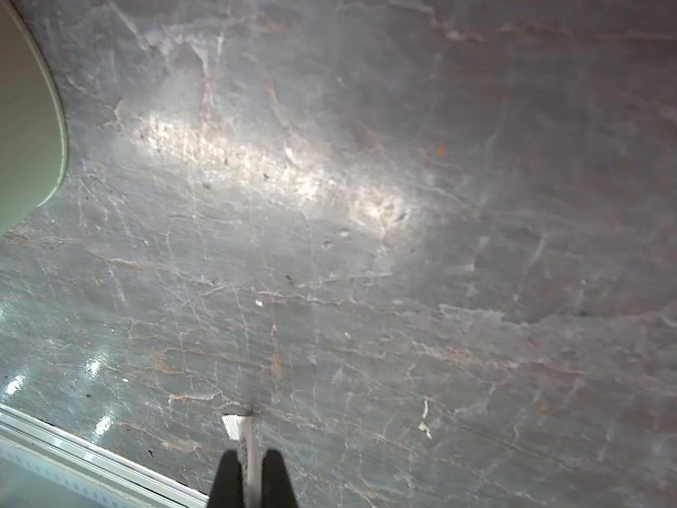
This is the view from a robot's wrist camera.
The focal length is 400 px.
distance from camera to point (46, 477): 14.6 inches
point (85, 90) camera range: 4.8 inches
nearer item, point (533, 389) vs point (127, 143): Point (127, 143)
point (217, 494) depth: 3.1 inches
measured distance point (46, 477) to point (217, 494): 17.2 inches
